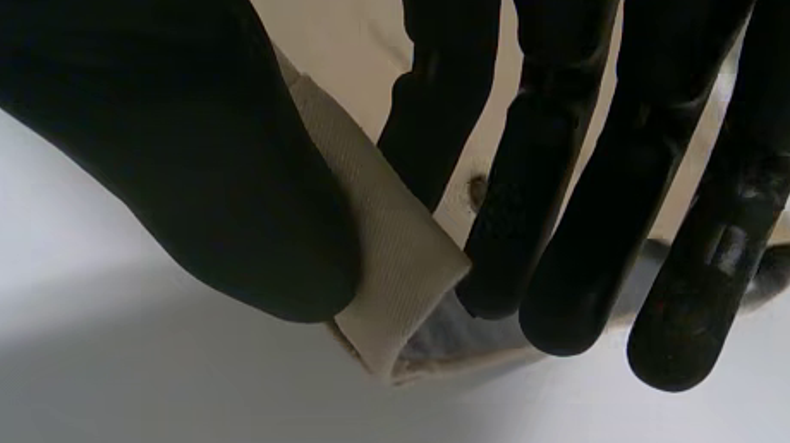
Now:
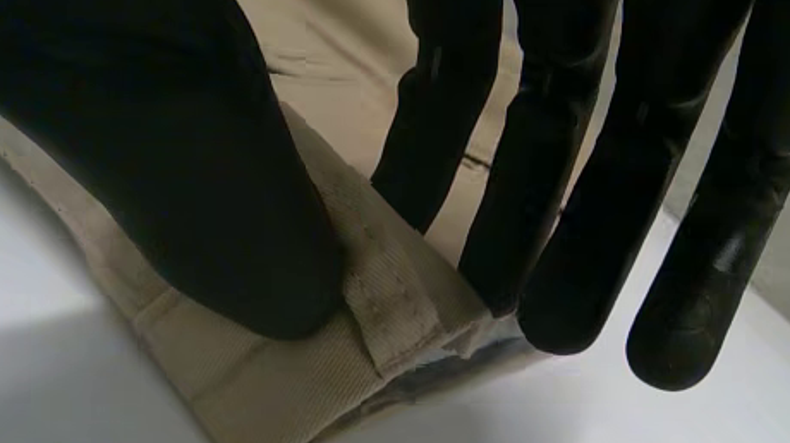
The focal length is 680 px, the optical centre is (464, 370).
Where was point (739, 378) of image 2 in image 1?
out of view
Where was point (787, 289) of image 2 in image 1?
out of view
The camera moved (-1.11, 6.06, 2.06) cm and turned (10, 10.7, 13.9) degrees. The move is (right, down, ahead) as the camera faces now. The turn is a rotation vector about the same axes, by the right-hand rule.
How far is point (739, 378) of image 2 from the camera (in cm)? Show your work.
Same point in image 1: out of view, so can't triangulate
Depth by eye ≈ 49.3 cm
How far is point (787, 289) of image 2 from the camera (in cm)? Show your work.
Same point in image 1: out of view, so can't triangulate
Depth by eye ≈ 61.4 cm
